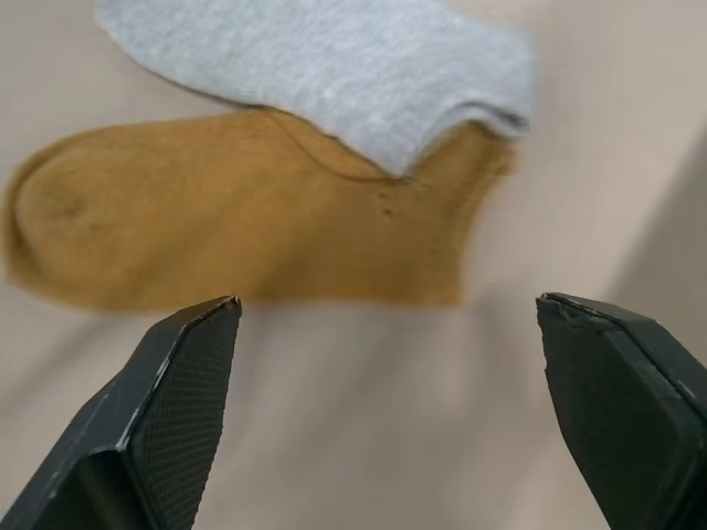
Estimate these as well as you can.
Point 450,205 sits 14.1cm from the camera.
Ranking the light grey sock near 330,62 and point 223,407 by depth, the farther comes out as the light grey sock near 330,62.
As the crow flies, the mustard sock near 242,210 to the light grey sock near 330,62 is 6.3cm.
